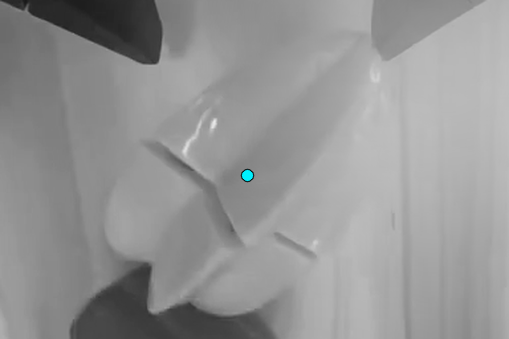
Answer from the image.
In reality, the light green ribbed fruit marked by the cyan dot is 5 centimeters wide.
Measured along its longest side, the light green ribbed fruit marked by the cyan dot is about 7 centimeters.
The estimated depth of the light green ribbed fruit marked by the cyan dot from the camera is 9 centimeters.
